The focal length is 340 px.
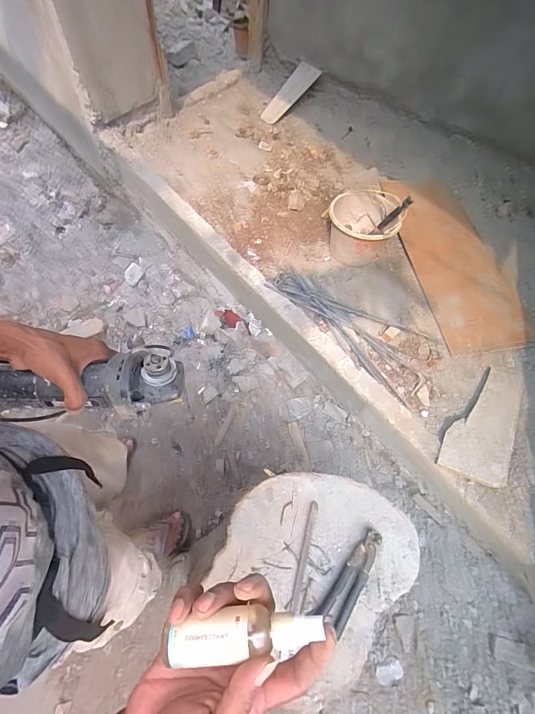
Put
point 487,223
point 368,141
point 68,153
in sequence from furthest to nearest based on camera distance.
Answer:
point 68,153 → point 368,141 → point 487,223

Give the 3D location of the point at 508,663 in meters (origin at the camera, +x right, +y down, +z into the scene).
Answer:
(0.691, 0.877, 0.985)

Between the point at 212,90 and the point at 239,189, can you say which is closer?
the point at 239,189

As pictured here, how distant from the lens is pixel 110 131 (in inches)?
59.40

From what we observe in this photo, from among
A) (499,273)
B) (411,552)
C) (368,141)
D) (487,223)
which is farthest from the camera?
(368,141)

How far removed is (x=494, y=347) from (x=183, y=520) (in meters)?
1.245

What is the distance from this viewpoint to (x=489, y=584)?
1054 mm

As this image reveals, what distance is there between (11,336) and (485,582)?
1.368 m

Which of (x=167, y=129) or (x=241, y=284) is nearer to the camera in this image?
(x=241, y=284)

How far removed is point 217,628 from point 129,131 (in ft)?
6.228

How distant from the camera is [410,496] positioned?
3.901 ft

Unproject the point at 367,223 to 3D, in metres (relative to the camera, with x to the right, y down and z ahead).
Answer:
(0.403, -0.538, 1.386)

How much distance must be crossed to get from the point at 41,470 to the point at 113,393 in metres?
0.156

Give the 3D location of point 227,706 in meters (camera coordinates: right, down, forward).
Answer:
(-0.026, 0.233, 0.229)

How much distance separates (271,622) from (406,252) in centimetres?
147.4

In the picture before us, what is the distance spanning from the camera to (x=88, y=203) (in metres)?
1.760

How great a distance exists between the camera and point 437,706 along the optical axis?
955 mm

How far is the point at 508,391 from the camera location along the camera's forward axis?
1.123 meters

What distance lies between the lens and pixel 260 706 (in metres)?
0.247

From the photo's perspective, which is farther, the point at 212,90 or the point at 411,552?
the point at 212,90

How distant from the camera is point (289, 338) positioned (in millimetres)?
1289

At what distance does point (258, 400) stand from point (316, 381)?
0.239 metres

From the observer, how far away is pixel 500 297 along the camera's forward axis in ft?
4.312
